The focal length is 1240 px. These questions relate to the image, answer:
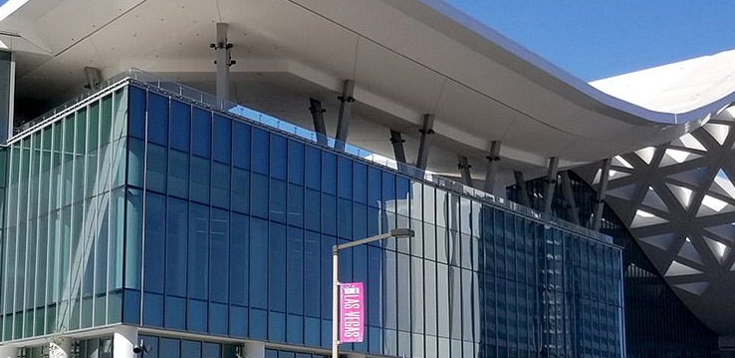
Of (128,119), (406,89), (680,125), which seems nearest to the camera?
(128,119)

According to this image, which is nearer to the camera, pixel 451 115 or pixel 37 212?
pixel 37 212

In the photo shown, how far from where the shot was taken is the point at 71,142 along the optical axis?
43.5 meters

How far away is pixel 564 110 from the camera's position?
59.6 m

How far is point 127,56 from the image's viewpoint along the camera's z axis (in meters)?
47.9

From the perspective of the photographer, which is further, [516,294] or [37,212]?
[516,294]

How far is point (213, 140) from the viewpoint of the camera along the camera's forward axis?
43.8 metres

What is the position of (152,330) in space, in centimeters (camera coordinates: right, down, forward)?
(-717, 505, 4083)

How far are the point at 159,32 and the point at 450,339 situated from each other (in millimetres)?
19892

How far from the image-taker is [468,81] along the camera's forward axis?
5405cm

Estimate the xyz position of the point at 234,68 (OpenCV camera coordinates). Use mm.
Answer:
(-5384, -4464, 49872)

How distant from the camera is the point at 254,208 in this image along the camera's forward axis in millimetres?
45234

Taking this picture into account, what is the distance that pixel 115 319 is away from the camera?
3958 cm

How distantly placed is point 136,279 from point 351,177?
1332cm

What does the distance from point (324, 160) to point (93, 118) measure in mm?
10604

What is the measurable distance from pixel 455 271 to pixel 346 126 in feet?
31.0

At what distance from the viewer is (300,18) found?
45785 millimetres

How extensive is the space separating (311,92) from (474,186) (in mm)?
16113

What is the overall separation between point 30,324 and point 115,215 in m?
7.38

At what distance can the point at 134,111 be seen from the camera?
40833mm

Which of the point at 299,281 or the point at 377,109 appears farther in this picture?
the point at 377,109

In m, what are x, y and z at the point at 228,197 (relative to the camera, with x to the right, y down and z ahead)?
(-4.98, 0.67, 44.07)

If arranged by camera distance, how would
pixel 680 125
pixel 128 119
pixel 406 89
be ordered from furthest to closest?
1. pixel 680 125
2. pixel 406 89
3. pixel 128 119
